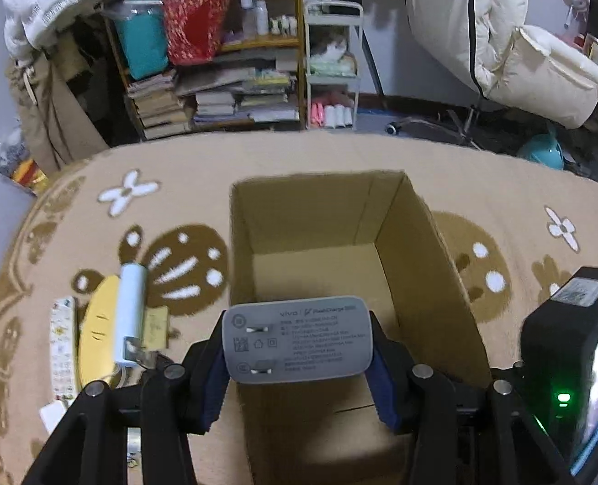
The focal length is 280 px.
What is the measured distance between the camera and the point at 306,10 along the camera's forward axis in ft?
2.24

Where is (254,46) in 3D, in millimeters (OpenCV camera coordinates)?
(-154, -684, 804)

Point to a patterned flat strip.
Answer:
(60,349)

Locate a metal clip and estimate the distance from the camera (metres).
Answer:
(132, 350), 0.227 metres

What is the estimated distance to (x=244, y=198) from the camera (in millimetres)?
220

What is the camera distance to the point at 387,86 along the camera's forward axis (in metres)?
1.18

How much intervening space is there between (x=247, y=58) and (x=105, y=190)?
2.580ft

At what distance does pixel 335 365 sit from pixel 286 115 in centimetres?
109.6

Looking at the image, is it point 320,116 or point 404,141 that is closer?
point 404,141

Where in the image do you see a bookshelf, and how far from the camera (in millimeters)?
(220,48), 769 millimeters

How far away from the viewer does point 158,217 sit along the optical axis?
1.095 ft

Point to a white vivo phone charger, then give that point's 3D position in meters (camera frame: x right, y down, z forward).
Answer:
(298, 340), at (0.000, 0.034, 0.093)

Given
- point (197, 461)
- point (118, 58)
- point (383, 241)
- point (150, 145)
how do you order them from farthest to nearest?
point (118, 58)
point (150, 145)
point (383, 241)
point (197, 461)

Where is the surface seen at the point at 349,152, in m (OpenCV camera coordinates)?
(0.078, -0.139, 0.418)

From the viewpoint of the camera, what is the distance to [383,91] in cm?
121.2

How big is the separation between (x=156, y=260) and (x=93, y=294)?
94mm

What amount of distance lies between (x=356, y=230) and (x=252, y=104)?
0.94 meters

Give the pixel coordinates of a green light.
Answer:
(564, 397)

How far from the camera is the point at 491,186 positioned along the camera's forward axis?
379mm

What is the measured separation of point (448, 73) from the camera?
1077 millimetres

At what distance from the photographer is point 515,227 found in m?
0.33

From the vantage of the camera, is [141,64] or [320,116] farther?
[320,116]

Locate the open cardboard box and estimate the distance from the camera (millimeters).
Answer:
(421, 239), 204 millimeters
